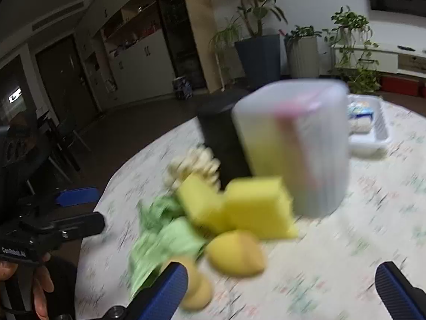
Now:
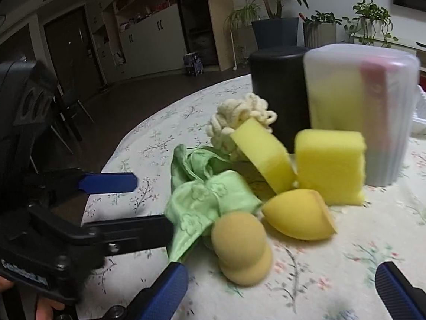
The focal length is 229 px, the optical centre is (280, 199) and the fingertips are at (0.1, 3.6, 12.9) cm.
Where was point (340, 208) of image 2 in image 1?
[275, 244]
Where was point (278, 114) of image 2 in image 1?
[222, 160]
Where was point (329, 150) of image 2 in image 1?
[251, 198]
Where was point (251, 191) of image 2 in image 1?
[197, 234]
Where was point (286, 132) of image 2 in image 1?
[235, 173]
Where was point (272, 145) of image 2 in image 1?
[204, 198]
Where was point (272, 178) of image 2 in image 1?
[210, 223]
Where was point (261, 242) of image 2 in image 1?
[196, 280]
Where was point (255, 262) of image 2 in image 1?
[193, 294]
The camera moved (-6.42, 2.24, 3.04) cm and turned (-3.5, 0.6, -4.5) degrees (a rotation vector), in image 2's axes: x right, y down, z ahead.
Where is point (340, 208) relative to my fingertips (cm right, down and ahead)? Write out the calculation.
Same point in image 1: (275, 244)
Lens distortion: small
Corrected for the turn = (275, 244) rotated by (3.5, -0.6, 4.5) degrees = (270, 229)
Shift in x = 270 - 340 = -70 px
Pixels from centre = 270 - 280 = -10 px
Depth = (focal length * move right - pixels from centre * move ahead) / shift = (229 * (-6.42) - (-10) * 3.04) / (-70) = (-1470.18 - (-30.4)) / (-70) = -1439.78 / (-70) = 20.6 cm
Right of the camera = (x - centre x) * depth / focal length = (340 - 280) * 20.6 / 229 = 5.4 cm
Down from the camera = (y - centre y) * depth / focal length = (208 - 199) * 20.6 / 229 = 0.8 cm
Offset = (right, down, depth) - fingertips = (5.4, 0.8, 20.6) - (0.1, 3.6, 12.9) = (5.3, -2.8, 7.7) cm
Would closing now pinch that exact spot? no
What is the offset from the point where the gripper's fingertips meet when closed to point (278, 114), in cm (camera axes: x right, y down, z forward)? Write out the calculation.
Same point in image 1: (222, 160)
Lens distortion: small
Corrected for the turn = (222, 160) rotated by (3.5, -0.6, 4.5) degrees = (223, 141)
Shift in x = 223 - 278 = -55 px
Pixels from centre = 223 - 280 = -57 px
Depth = (focal length * move right - pixels from centre * move ahead) / shift = (229 * (-6.42) - (-57) * 3.04) / (-55) = (-1470.18 - (-173.28)) / (-55) = -1296.9 / (-55) = 23.6 cm
Right of the camera ≈ -0.2 cm
Down from the camera ≈ -9.2 cm
Offset = (right, down, depth) - fingertips = (-0.2, -9.2, 23.6) - (0.1, 3.6, 12.9) = (-0.3, -12.8, 10.7) cm
Would closing now pinch that exact spot? no
